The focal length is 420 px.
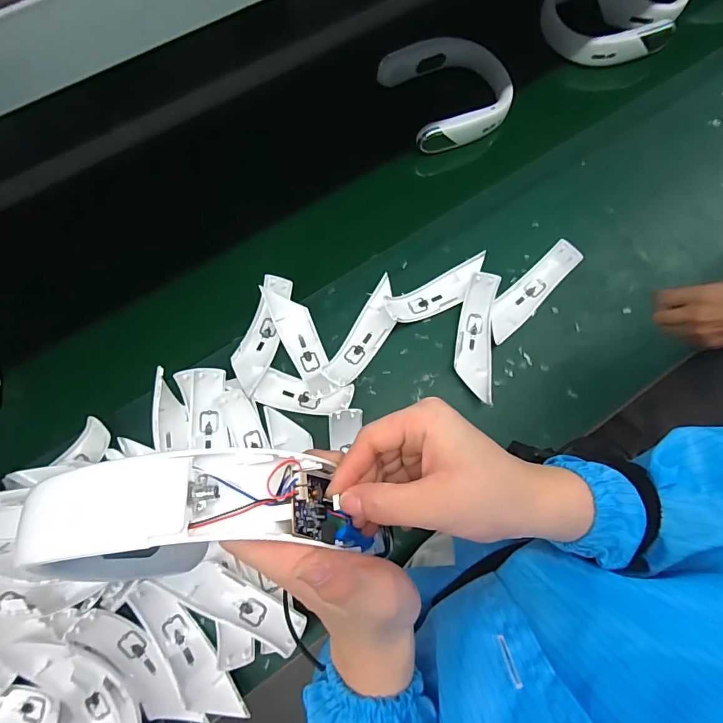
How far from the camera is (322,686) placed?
25.2cm

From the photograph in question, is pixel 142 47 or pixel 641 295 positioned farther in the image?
pixel 641 295

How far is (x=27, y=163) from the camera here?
3.545 feet

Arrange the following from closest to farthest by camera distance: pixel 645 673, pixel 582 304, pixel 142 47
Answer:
pixel 645 673 < pixel 142 47 < pixel 582 304

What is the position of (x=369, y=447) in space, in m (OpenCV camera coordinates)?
(0.004, 0.048, 0.234)

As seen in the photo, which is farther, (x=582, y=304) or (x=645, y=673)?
(x=582, y=304)

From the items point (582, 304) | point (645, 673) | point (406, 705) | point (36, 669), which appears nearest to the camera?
point (645, 673)

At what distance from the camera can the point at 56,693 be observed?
46.5 centimetres

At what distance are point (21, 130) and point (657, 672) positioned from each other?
148.0 cm

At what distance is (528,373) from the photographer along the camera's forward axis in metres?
0.611

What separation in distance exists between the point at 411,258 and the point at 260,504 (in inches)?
20.32

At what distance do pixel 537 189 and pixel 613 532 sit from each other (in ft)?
2.065

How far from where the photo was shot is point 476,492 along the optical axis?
0.217 meters

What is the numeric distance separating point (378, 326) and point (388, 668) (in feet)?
1.497

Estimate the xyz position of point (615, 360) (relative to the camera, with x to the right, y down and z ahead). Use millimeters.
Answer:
(372, -1, 617)

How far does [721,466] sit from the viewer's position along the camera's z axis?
23.6cm

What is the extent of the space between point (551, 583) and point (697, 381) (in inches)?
24.41

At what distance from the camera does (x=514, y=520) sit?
0.220m

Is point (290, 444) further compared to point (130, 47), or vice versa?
point (290, 444)

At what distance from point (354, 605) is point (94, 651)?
493 millimetres

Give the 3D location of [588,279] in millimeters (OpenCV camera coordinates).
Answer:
(348, -126, 646)

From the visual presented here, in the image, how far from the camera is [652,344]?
62.0cm

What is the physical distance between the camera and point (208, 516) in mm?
203
